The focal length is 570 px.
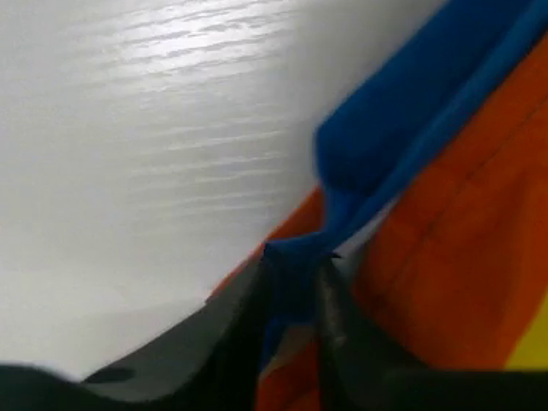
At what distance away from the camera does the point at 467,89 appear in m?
0.119

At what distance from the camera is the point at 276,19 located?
0.419 ft

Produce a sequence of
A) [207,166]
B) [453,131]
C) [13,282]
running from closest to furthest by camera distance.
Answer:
[453,131]
[207,166]
[13,282]

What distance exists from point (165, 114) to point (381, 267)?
65mm

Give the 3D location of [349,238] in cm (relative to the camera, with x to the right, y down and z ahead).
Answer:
(1.8, 0.8, 13.7)

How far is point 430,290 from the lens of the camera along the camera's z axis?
13.5 centimetres

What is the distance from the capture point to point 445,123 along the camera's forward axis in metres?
0.122

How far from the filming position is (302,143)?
0.138 meters

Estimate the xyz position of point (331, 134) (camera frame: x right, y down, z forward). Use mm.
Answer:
(14, -16, 132)

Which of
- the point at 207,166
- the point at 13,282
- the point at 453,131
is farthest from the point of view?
the point at 13,282

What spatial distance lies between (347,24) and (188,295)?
86mm

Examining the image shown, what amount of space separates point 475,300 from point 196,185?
75mm

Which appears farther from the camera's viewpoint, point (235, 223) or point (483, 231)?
point (235, 223)

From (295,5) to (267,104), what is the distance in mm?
24

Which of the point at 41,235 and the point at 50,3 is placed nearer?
the point at 50,3

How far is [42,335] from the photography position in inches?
7.11

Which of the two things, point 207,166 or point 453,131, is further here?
point 207,166

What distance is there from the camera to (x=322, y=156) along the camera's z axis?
134mm

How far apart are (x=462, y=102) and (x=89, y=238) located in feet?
0.346

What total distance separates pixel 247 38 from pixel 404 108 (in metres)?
0.039

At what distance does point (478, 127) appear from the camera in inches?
4.81

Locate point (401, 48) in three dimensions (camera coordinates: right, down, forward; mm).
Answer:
(28, -34, 123)

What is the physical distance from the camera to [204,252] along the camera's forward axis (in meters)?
0.157
